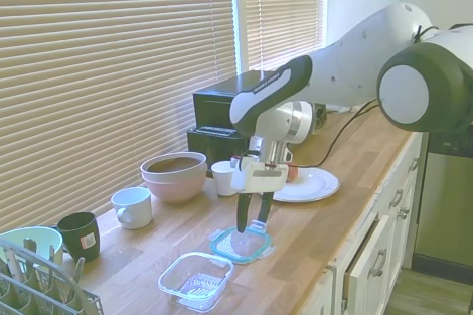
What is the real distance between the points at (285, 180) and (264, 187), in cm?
9.7
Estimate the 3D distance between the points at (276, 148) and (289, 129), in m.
0.10
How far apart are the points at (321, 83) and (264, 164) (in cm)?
31.8
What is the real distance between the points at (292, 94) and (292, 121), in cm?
13.9
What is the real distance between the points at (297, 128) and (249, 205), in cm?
21.9
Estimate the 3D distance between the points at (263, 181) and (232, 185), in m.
0.09
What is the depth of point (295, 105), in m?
0.81
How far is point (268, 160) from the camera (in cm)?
90.6
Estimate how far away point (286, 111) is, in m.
0.80
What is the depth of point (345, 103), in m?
0.65
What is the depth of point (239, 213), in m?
0.93
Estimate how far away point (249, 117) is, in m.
0.77
